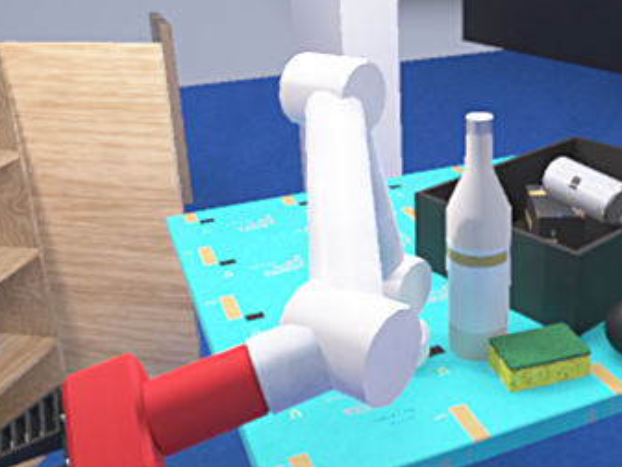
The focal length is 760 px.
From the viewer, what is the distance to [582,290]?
0.929 m

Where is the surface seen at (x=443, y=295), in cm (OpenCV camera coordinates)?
(19.3, 8.9, 108.3)

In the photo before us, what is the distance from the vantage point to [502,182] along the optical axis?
4.046 ft

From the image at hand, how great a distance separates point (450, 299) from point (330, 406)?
19.1 centimetres

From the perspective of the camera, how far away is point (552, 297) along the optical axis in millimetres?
958

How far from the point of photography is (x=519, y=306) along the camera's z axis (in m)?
1.014

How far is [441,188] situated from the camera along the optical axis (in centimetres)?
115.1

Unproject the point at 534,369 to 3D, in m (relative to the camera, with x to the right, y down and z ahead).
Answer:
(0.257, 0.156, 0.859)

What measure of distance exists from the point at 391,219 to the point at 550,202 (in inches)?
16.66

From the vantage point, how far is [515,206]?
1273 millimetres

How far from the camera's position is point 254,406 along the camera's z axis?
0.546m

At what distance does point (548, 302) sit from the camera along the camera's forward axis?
38.04 inches
